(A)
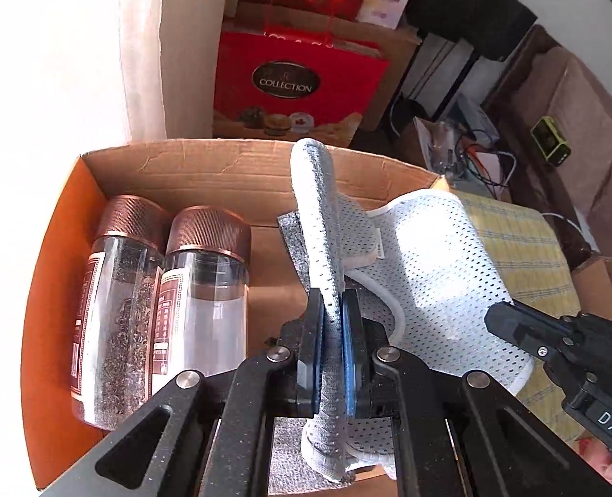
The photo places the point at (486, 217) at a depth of 357 millimeters.
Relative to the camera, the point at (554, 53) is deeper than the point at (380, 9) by 123 millimeters.
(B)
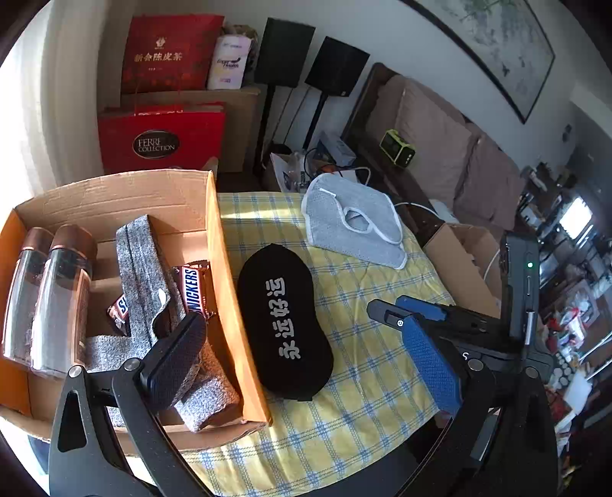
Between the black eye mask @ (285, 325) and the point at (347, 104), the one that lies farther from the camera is the point at (347, 104).
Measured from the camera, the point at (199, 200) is 258 millimeters away.
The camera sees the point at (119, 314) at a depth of 173 millimeters.
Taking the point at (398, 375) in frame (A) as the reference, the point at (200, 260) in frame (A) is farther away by 106 millimeters.
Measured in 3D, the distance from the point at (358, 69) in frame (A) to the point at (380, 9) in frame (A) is 180 millimeters.
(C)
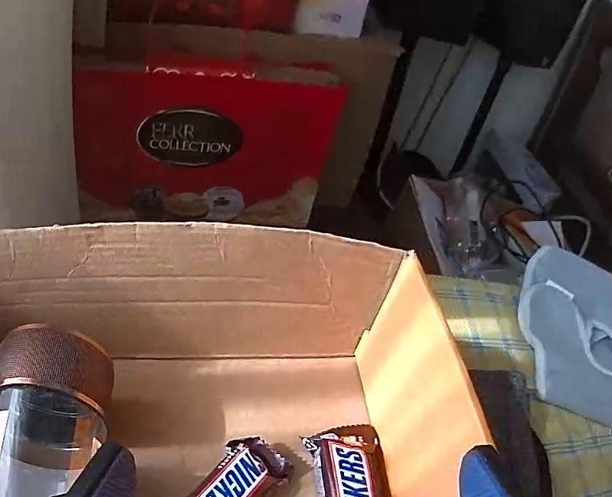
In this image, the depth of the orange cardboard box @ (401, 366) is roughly 234 millimeters.
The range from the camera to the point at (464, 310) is 363 millimeters.
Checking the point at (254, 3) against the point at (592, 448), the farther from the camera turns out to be the point at (254, 3).
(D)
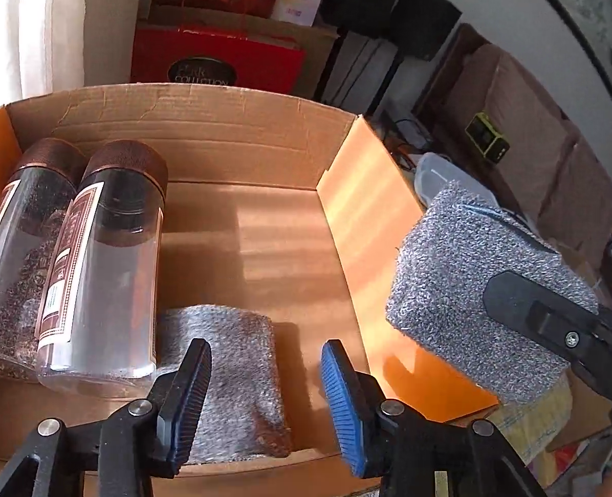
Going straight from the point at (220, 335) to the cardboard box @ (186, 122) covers 170 millimeters.
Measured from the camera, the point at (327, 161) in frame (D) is 291 millimeters away.
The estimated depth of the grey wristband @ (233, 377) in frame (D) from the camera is 154 millimeters.
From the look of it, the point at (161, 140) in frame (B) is 430 millimeters from the camera.
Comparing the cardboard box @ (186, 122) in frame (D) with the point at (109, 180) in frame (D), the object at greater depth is the cardboard box @ (186, 122) in frame (D).
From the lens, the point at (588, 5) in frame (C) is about 862 millimeters away.
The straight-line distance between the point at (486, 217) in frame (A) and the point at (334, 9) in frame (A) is 437 millimeters.
